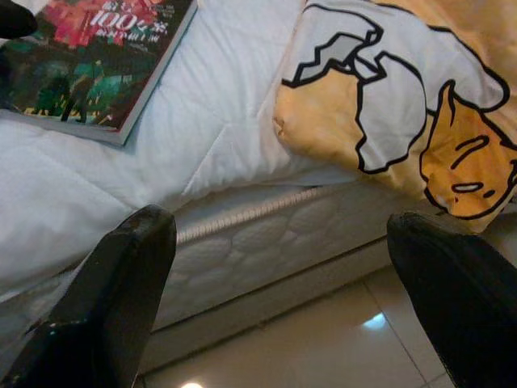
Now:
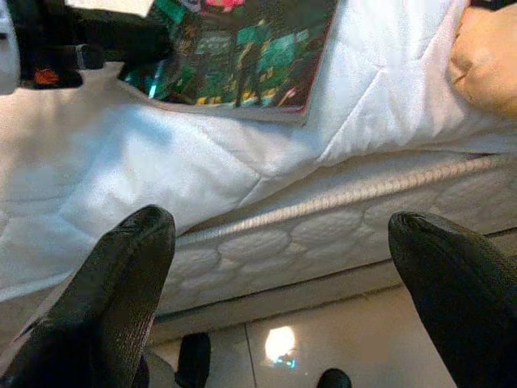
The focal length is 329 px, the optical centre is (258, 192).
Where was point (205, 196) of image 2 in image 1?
[82, 231]
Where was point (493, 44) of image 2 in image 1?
[296, 109]
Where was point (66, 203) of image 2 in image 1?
out of view
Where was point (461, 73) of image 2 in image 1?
[280, 127]
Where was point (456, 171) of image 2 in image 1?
[294, 200]
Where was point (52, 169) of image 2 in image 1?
out of view
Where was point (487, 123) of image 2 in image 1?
[306, 162]
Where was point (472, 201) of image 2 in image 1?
[316, 225]
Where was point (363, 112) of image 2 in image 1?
[215, 155]
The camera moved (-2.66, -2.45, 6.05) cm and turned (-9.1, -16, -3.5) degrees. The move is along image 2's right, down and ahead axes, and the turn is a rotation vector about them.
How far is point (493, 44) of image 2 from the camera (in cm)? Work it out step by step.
Match in image 1: (296, 109)
Lens distortion: small
Corrected for the turn = (296, 109) rotated by (9.1, 16, 3.5) degrees = (408, 47)
Parallax in x = 408 − 493 = -85 px
Pixels from centre = 408 − 258 = 150 px
Depth = (focal length × move right − pixels from centre × move ahead) ÷ parallax = (329 × (-2.66) − 150 × 6.05) ÷ (-85) = (-875.14 − 907.5) ÷ (-85) = -1782.64 ÷ (-85) = 21.0 cm
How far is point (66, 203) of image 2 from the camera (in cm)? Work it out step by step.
Match in image 1: out of view, so can't triangulate
Depth ≈ 24.4 cm
